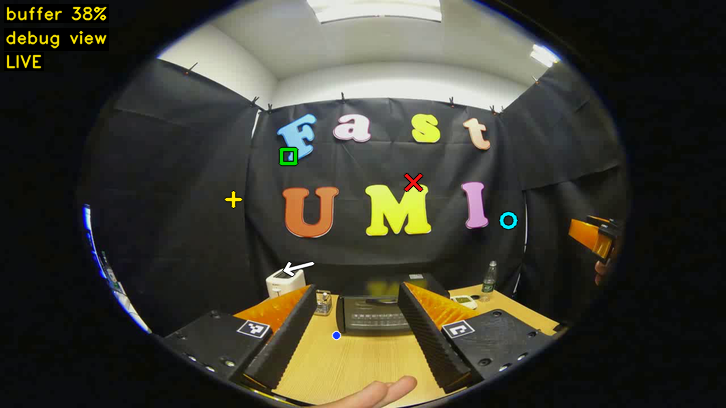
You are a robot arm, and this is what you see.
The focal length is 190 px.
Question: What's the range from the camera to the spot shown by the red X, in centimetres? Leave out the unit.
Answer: 92

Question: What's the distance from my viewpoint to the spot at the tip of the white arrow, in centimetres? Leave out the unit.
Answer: 68

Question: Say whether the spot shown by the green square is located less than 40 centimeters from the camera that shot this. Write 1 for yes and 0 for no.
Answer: 0

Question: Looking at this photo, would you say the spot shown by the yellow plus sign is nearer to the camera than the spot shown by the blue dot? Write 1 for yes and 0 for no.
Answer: 0

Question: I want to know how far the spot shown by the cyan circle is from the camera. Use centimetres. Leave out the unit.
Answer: 78

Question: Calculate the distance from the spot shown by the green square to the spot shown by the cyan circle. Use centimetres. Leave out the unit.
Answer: 134

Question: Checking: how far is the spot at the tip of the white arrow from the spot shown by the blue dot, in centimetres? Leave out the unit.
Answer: 39

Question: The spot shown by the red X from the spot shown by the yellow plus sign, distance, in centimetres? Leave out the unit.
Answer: 96

